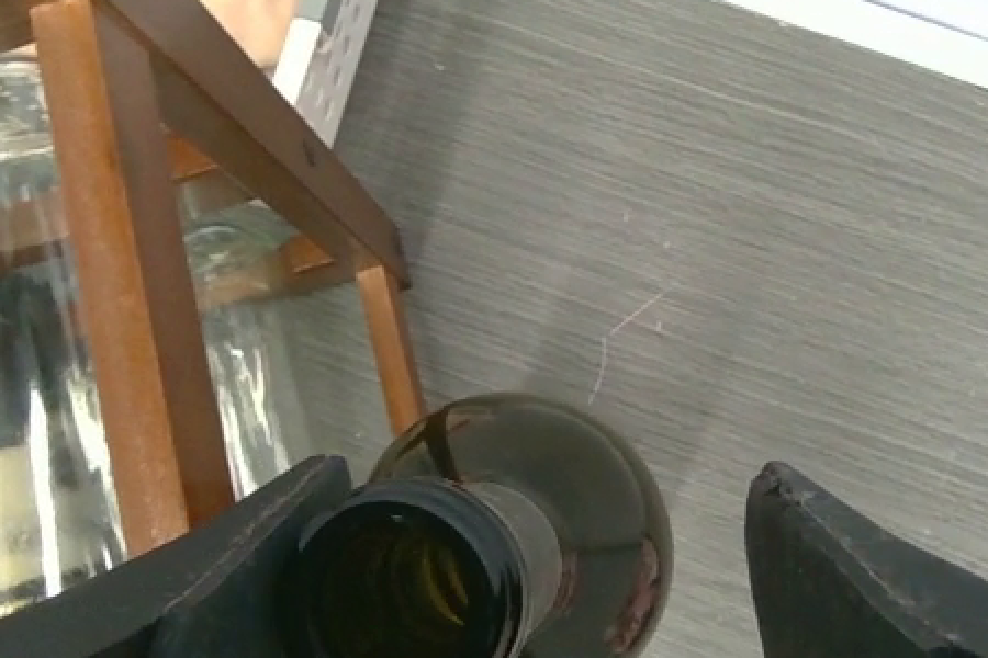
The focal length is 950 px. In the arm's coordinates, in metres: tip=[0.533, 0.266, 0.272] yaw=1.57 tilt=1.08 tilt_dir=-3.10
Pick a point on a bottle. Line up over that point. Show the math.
Bottle: at (477, 577)
Going straight down, the gripper lands at: (560, 496)
Error right in the image ≈ -0.004 m
Error up in the image ≈ -0.015 m
Image right, in the arm's axes = (cos(yaw), sin(yaw)) = (cos(1.57), sin(1.57)) = (0.001, 1.000)
Image up, in the arm's axes = (-sin(yaw), cos(yaw)) = (-1.000, 0.001)
Move = error right × image right + error up × image up = -0.004 × (0.001, 1.000) + (-0.015) × (-1.000, 0.001) = (0.015, -0.004) m
Target = tip + move = (0.533, 0.266) + (0.015, -0.004) = (0.548, 0.262) m
Length of the move = √(0.015² + (-0.004)²) = 0.016 m
Lined up to begin with (within 0.02 m)? 0.016 < 0.02, so yes
